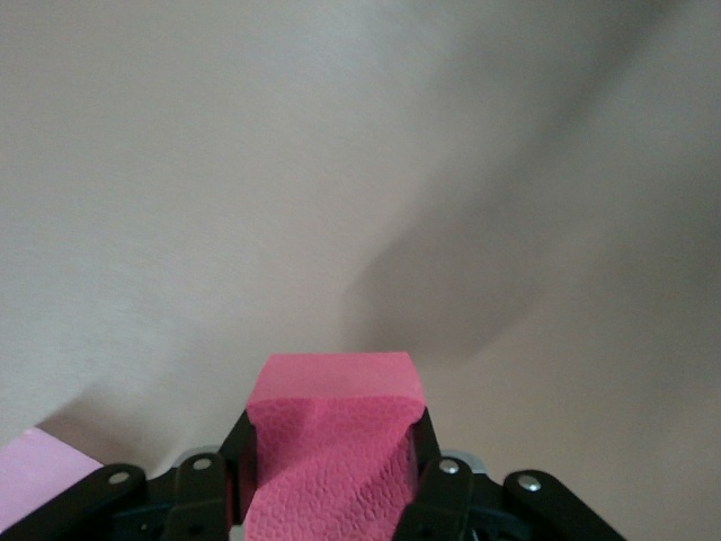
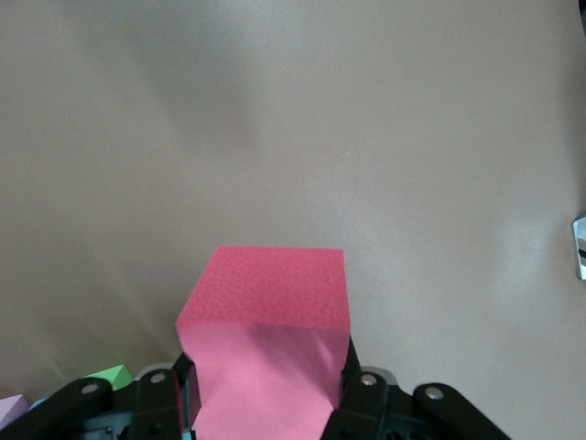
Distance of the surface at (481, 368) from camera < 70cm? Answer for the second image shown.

yes

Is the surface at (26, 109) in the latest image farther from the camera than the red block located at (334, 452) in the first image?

yes

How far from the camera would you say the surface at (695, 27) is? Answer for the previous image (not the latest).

24.5cm

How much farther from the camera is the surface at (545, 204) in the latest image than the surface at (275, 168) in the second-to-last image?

15.7cm

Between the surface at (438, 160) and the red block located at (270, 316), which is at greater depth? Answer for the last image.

the surface at (438, 160)

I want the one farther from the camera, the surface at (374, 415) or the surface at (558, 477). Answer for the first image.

the surface at (558, 477)

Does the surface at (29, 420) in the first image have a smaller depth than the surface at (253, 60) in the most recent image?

yes

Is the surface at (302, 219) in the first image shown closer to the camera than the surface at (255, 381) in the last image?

no

